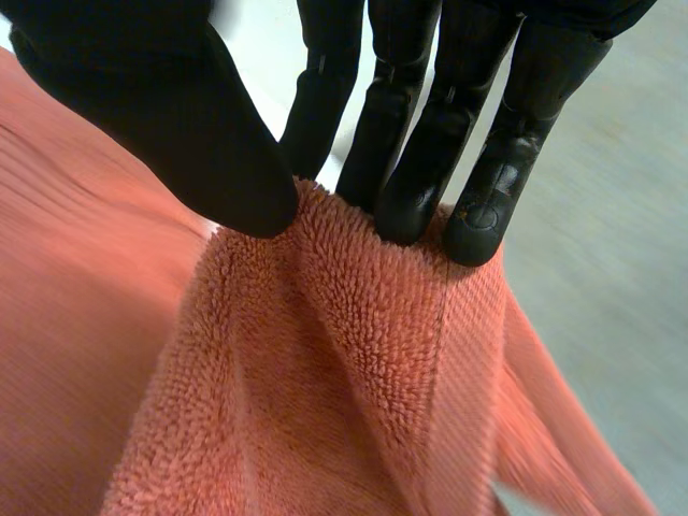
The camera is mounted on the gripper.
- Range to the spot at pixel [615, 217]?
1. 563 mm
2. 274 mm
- 1. 563 mm
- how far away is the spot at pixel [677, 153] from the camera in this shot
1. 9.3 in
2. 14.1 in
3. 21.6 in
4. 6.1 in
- 3. 21.6 in
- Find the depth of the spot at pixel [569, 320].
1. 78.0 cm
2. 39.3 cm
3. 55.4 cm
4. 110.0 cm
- 3. 55.4 cm
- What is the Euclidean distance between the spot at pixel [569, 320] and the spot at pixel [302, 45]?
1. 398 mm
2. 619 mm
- 2. 619 mm
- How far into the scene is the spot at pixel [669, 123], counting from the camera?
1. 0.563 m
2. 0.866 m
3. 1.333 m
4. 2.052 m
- 1. 0.563 m
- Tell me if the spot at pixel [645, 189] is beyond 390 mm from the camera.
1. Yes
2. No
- 1. Yes
